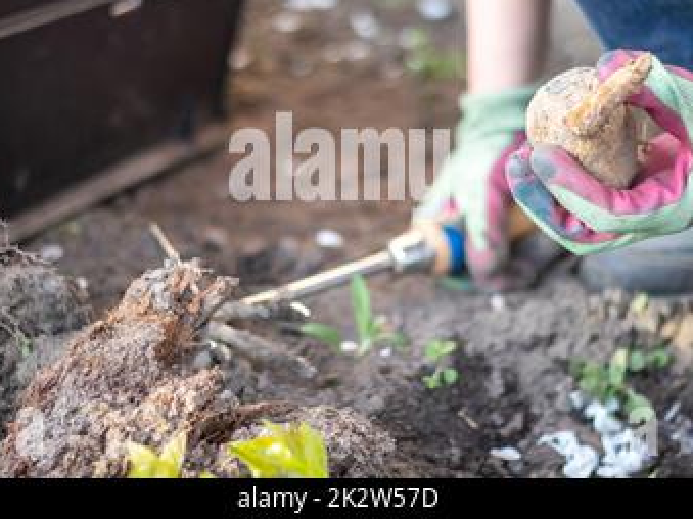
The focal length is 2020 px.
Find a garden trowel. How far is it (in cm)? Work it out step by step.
Position in the image: (395, 260)
Endpoints: (242, 301), (532, 223)
Size in the image = √((532 - 242)² + (301 - 223)²) = 300 px
Physical size ≈ 24.9 cm
Distance = focal length × physical size / size in the image = 2020 × 24.9 / 300 = 167.7 cm
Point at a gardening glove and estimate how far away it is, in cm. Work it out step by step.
Position in the image: (481, 180)
Endpoints: (475, 280), (491, 95)
Size in the image = √((491 - 475)² + (280 - 95)²) = 186 px
Physical size ≈ 15.6 cm
Distance = focal length × physical size / size in the image = 2020 × 15.6 / 186 = 169.4 cm
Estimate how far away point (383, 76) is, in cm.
213.7
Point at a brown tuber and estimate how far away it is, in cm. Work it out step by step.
Position in the image: (593, 119)
Endpoints: (546, 84), (638, 156)
Size in the image = √((638 - 546)² + (156 - 84)²) = 117 px
Physical size ≈ 7.8 cm
Distance = focal length × physical size / size in the image = 2020 × 7.8 / 117 = 134.7 cm
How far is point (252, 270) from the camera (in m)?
1.738
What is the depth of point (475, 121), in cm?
171.2
